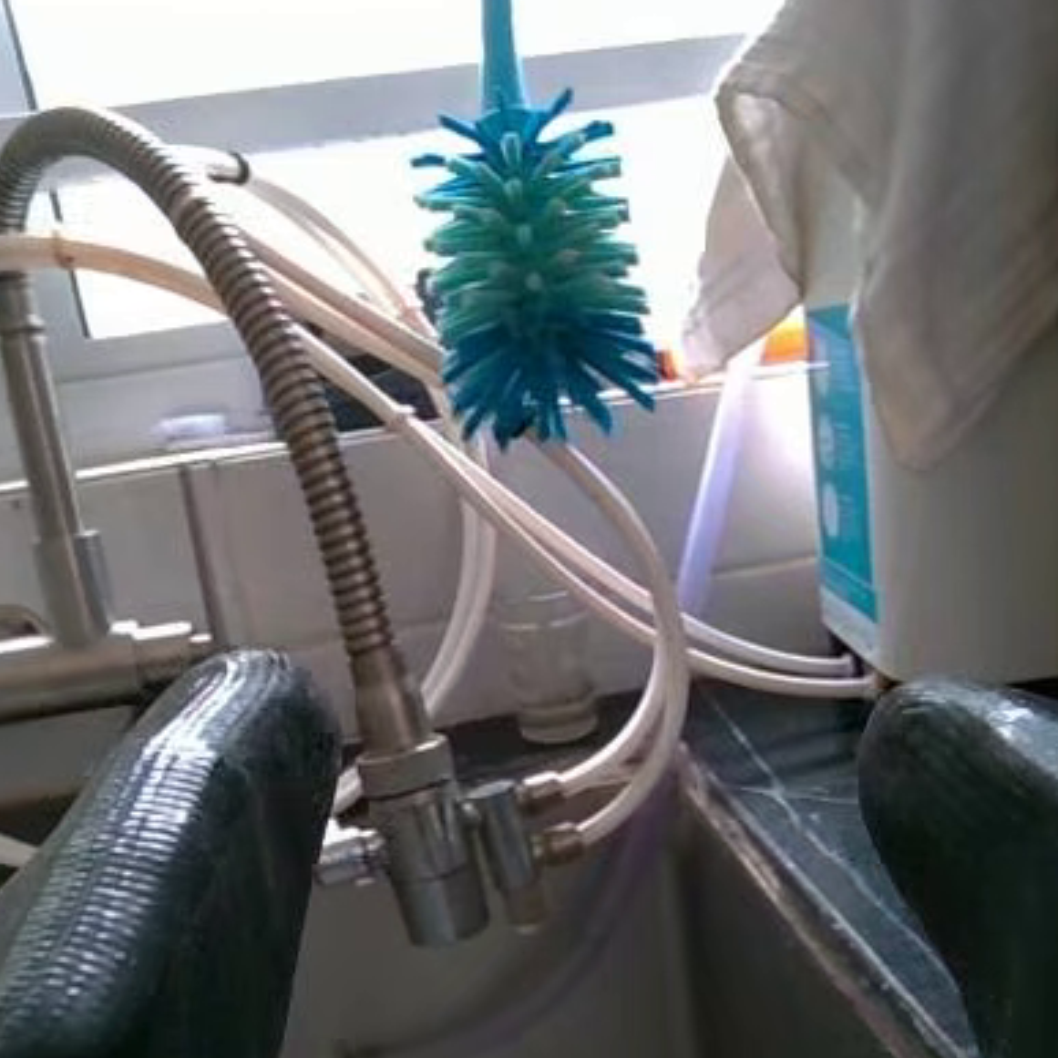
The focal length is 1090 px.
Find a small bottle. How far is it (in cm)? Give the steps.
Pixel: (545, 630)
Opposite edges: (536, 595), (566, 742)
Apparent size = √((566 - 536)² + (742 - 595)²) = 150 px
Actual size ≈ 6.1 cm
Distance = focal length × actual size / apparent size = 1090 × 6.1 / 150 = 44.3 cm
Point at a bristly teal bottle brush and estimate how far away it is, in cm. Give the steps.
Pixel: (539, 310)
Opposite edges: (439, 228), (619, 198)
Apparent size = √((619 - 439)² + (228 - 198)²) = 182 px
Actual size ≈ 4.7 cm
Distance = focal length × actual size / apparent size = 1090 × 4.7 / 182 = 28.1 cm
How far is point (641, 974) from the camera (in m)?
0.432
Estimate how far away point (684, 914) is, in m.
0.407
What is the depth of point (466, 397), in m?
0.275
